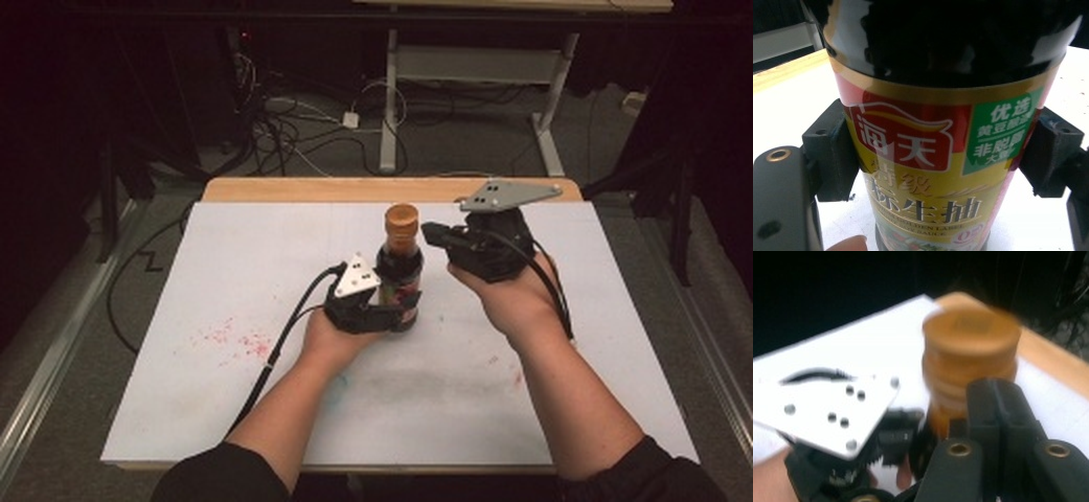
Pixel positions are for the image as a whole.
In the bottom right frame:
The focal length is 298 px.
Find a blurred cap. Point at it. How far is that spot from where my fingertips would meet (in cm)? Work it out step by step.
Where the fingertips would meet: at (990, 411), depth ≈ 11.2 cm
Blurred cap: at (972, 344), depth ≈ 11.0 cm
Forward = object depth - fingertip depth = 11.0 - 11.2 = -0.2 cm
Right of the fingertips ≈ -0.7 cm
Down from the fingertips ≈ -2.5 cm
Distance = sqrt(forward^2 + right^2 + down^2) = sqrt((-0.2)^2 + (-0.7)^2 + (-2.5)^2) = 2.6 cm
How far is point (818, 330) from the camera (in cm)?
99.9
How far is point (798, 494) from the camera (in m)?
0.15
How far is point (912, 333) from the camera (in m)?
0.52
